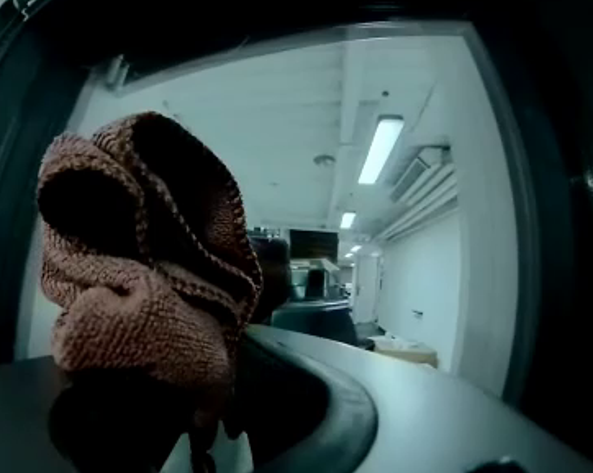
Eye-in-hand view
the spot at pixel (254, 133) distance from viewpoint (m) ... 2.4
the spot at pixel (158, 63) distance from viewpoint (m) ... 0.3
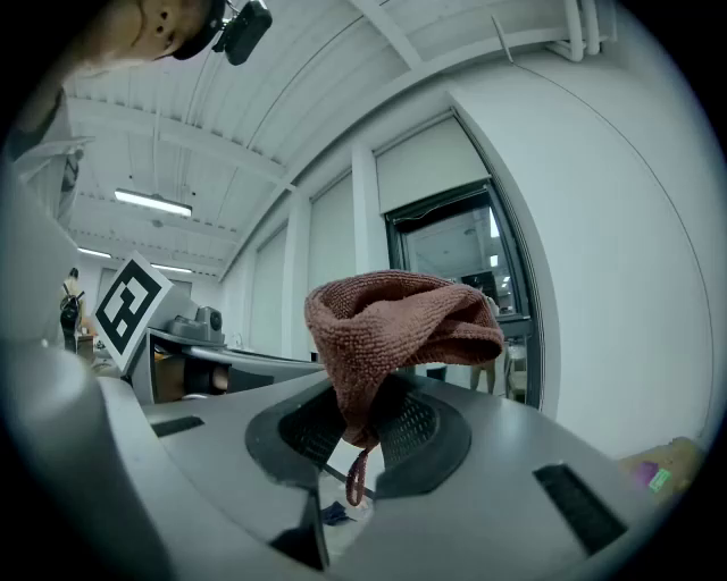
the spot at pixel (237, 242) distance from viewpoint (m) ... 2.8
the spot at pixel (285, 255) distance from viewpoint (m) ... 1.7
